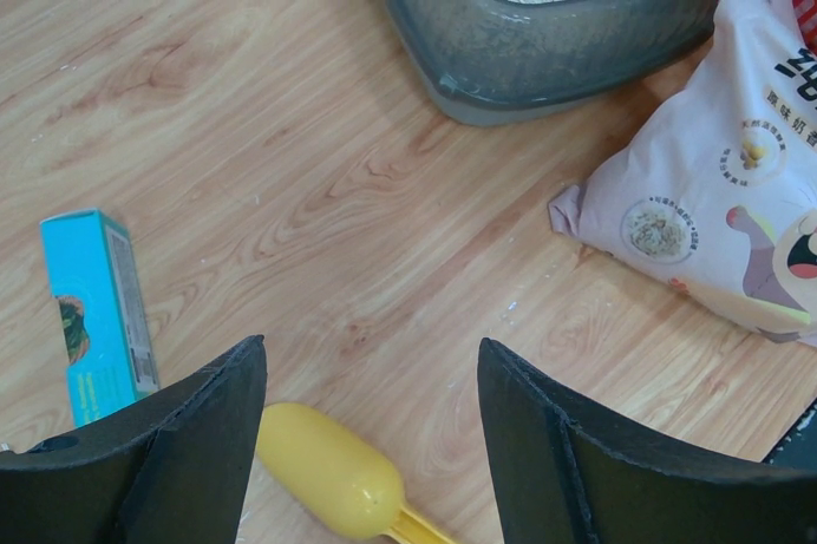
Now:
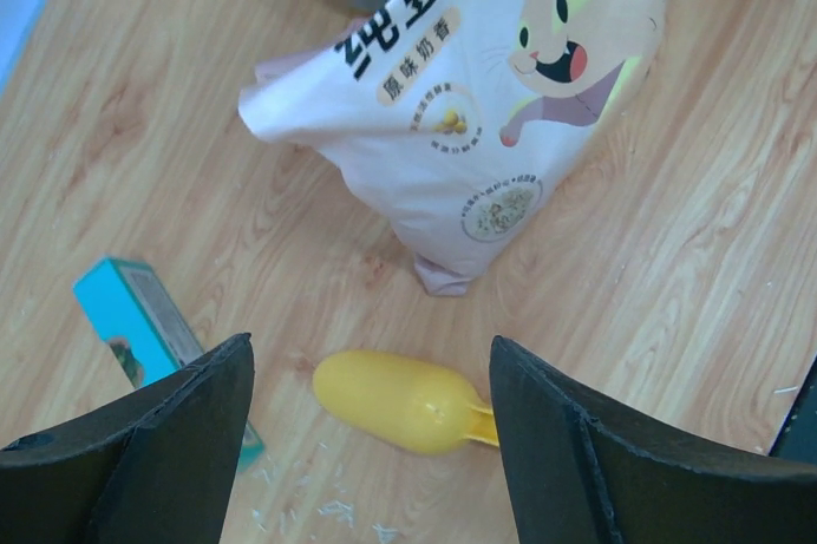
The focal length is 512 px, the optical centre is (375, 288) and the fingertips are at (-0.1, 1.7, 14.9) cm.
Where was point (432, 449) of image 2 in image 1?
[351, 533]
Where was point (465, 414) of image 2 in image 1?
[393, 512]
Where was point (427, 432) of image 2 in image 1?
[358, 519]
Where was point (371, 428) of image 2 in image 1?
[295, 489]
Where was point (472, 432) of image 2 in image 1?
[390, 528]
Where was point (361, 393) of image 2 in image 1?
[303, 454]
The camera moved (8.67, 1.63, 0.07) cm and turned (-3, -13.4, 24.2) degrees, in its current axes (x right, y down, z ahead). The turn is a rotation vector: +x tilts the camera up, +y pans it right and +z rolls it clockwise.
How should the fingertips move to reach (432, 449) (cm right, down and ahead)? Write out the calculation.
Same point in image 1: (351, 533)
Lens distortion: small
With the camera's turn undone = (351, 533) rotated by (3, 13.4, -24.2) degrees = (567, 473)
Shift in x = 567 - 432 = 135 px
Pixels from centre = 567 - 375 = 192 px
Depth = (focal length × move right - pixels from centre × move ahead) / shift = (512 × 8.67 - 192 × 0.07) / 135 = (4439.04 - 13.44) / 135 = 4425.6 / 135 = 32.8 cm
Right of the camera = (x - centre x) × depth / focal length = (432 - 375) × 32.8 / 512 = 3.7 cm
Down from the camera = (y - centre y) × depth / focal length = (449 - 288) × 32.8 / 512 = 10.3 cm
Offset = (right, down, depth) - fingertips = (3.7, 10.3, 32.8) - (-0.1, 1.7, 14.9) = (3.8, 8.6, 17.9) cm
Between the fingers? no
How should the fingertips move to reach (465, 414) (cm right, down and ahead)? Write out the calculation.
Same point in image 1: (393, 512)
Lens distortion: small
With the camera's turn undone = (393, 512) rotated by (3, 13.4, -24.2) degrees = (601, 440)
Shift in x = 601 - 465 = 136 px
Pixels from centre = 601 - 375 = 226 px
Depth = (focal length × move right - pixels from centre × move ahead) / shift = (512 × 8.67 - 226 × 0.07) / 136 = (4439.04 - 15.82) / 136 = 4423.22 / 136 = 32.5 cm
Right of the camera = (x - centre x) × depth / focal length = (465 - 375) × 32.5 / 512 = 5.7 cm
Down from the camera = (y - centre y) × depth / focal length = (414 - 288) × 32.5 / 512 = 8.0 cm
Offset = (right, down, depth) - fingertips = (5.7, 8.0, 32.5) - (-0.1, 1.7, 14.9) = (5.8, 6.3, 17.6) cm
Between the fingers? no
